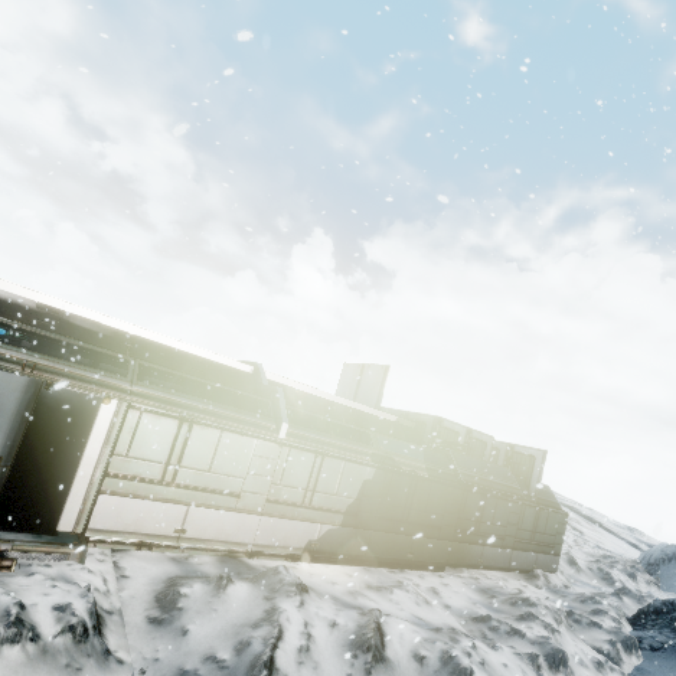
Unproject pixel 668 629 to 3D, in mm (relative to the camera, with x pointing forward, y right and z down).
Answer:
(14509, 11505, 10207)

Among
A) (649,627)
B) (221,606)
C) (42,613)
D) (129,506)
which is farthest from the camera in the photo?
(649,627)

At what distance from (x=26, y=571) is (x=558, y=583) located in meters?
18.2

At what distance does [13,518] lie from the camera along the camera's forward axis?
28.1 ft

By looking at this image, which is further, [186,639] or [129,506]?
[129,506]

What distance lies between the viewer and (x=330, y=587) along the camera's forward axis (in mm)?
10321

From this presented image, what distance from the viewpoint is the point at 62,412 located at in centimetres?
906

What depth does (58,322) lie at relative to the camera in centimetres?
1117

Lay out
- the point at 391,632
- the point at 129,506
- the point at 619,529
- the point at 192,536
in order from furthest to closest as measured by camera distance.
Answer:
the point at 619,529
the point at 192,536
the point at 129,506
the point at 391,632

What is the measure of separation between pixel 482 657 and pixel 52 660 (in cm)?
737

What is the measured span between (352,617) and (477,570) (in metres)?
9.47

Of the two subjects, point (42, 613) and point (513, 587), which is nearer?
point (42, 613)

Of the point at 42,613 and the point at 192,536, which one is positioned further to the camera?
the point at 192,536

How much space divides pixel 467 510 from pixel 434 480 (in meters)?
2.11

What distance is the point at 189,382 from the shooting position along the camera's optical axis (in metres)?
16.8

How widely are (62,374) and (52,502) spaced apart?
2456 millimetres

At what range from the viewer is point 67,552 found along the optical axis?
8239mm

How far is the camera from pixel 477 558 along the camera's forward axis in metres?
15.4

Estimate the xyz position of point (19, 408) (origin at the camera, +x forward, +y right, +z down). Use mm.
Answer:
(8486, -5625, 1334)

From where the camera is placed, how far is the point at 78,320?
38.0 feet

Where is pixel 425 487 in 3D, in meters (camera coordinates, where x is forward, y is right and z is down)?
(14.07, 2.81, 4.84)

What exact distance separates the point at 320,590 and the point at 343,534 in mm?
2492

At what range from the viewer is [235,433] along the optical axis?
423 inches
